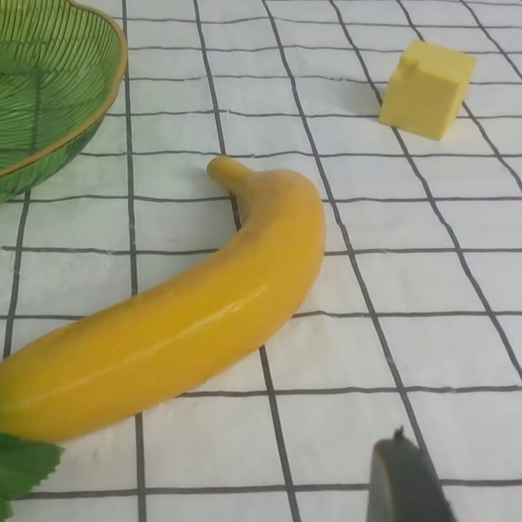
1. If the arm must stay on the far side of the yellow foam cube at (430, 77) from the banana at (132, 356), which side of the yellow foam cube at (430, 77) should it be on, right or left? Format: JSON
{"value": "right"}
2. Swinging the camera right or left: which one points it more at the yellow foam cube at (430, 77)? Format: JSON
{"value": "right"}
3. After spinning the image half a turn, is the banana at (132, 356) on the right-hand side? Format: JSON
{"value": "yes"}
